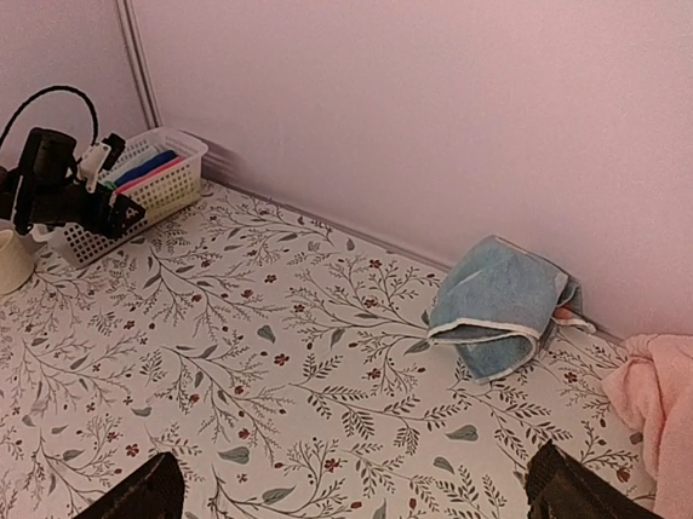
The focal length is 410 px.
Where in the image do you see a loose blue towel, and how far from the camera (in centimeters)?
(494, 304), 41.3 centimeters

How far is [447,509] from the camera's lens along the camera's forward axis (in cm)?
31.1

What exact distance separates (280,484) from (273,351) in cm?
16.3

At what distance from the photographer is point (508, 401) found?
1.276 ft

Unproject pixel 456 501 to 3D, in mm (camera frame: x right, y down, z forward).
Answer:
(98, 216, 316)

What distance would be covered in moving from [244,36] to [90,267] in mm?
465

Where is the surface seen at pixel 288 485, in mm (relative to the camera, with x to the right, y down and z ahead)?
(-54, 210, 342)

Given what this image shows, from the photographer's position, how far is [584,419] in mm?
357

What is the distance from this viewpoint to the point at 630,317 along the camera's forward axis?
0.422 metres

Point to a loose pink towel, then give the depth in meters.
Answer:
(682, 421), 0.281 meters

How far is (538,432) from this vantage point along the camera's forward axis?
1.169 ft

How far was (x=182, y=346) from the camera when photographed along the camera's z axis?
48.2 centimetres

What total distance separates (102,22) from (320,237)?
682 mm

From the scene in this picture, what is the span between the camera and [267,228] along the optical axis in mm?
662

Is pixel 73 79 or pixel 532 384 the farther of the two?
pixel 73 79

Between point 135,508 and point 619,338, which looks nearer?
point 135,508

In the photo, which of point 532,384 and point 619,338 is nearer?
point 532,384

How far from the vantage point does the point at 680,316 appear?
0.372 m

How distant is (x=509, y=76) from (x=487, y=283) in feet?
0.726
